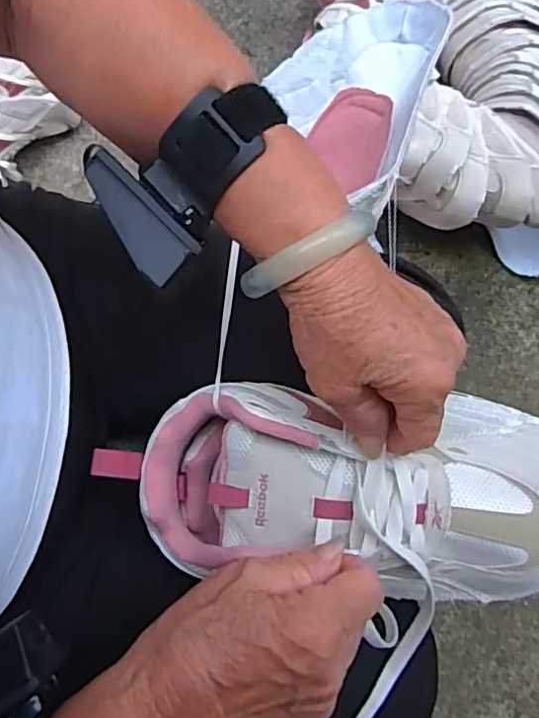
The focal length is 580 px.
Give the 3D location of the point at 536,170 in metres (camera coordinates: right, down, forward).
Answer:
(0.315, -0.228, 0.727)

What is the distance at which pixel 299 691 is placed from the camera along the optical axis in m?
0.241

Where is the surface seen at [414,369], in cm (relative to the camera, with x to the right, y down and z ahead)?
(6.0, 0.4, 25.5)

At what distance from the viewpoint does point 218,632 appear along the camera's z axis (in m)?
0.241

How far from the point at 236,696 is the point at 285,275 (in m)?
0.175

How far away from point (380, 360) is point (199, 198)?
0.349 ft

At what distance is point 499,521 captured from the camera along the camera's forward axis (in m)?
0.316

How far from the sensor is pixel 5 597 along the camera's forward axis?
0.303 meters

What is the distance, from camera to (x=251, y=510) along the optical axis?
1.062 feet

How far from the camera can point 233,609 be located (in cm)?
24.7

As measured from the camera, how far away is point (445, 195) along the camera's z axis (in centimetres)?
74.0

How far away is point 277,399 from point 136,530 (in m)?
0.139

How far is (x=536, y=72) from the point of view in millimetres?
772

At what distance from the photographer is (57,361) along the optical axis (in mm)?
324

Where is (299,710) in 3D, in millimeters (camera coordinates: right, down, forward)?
(10, 147, 246)
